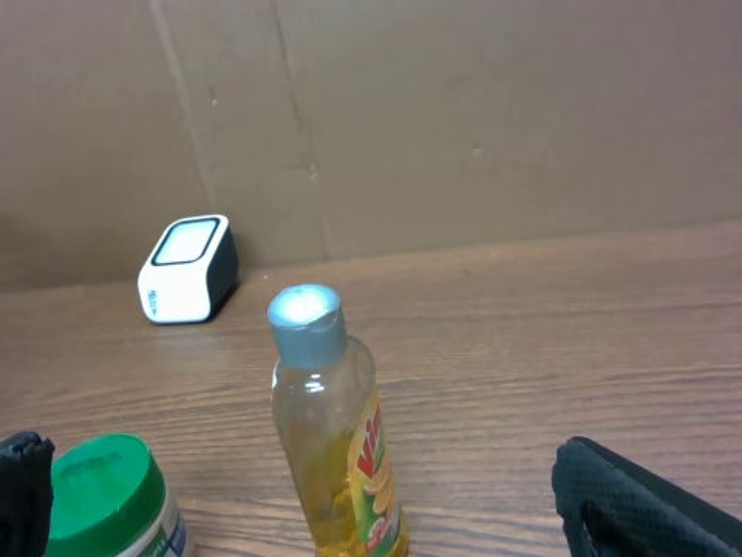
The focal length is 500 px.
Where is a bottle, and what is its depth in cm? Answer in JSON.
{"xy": [325, 395], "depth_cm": 21.0}
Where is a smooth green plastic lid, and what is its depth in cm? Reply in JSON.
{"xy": [108, 481], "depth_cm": 25.3}
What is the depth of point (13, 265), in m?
0.804
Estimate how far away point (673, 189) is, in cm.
53.6
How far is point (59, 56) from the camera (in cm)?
62.6
